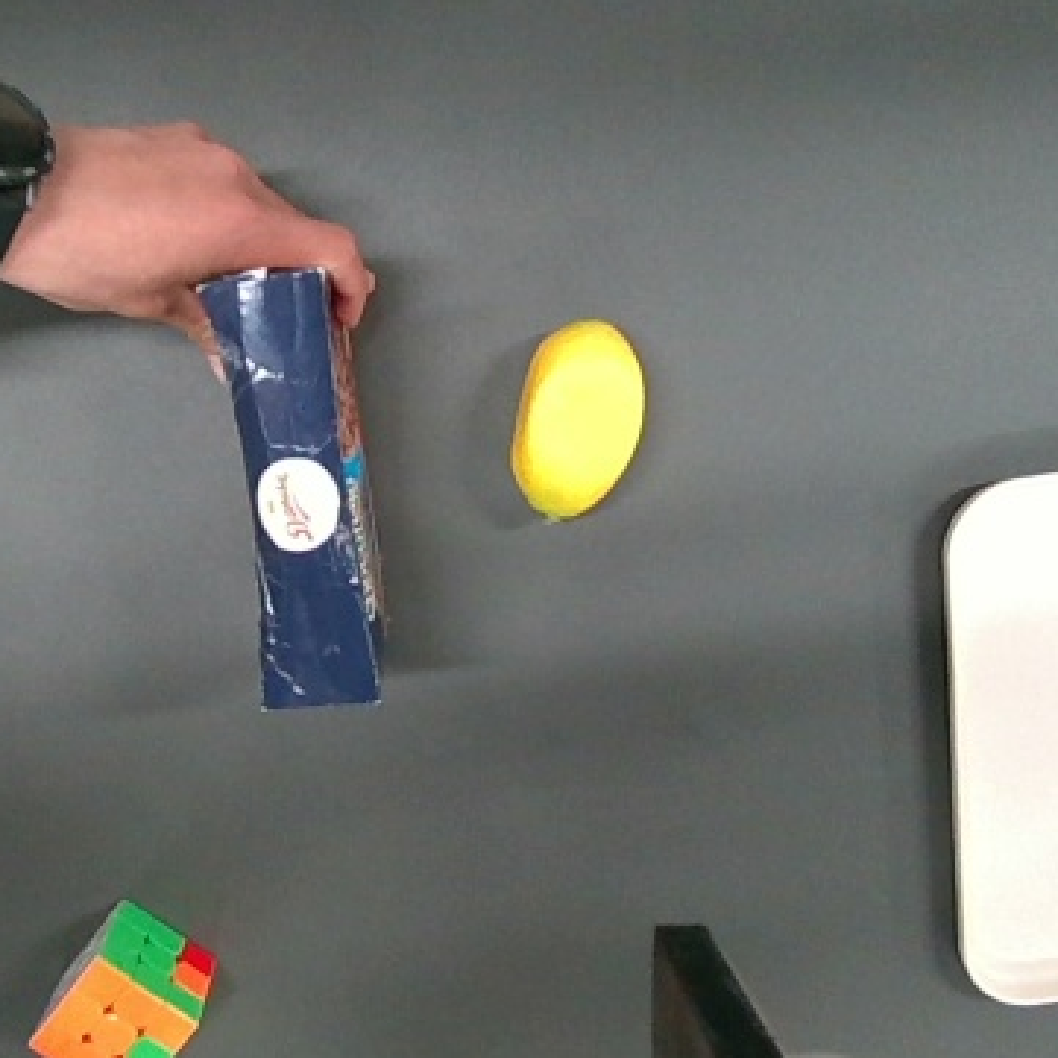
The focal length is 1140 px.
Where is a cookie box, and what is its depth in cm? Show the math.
Position in the image: (300, 496)
Opposite edges: (251, 495), (367, 478)
Apparent size = √((367 − 251)² + (495 − 478)²) = 117 px
Physical size ≈ 4.6 cm
Distance from the camera = focal length × physical size ÷ apparent size = 1140 × 4.6 ÷ 117 = 44.8 cm
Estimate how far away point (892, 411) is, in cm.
52.5
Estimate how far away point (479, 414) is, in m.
0.524
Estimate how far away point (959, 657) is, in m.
0.537
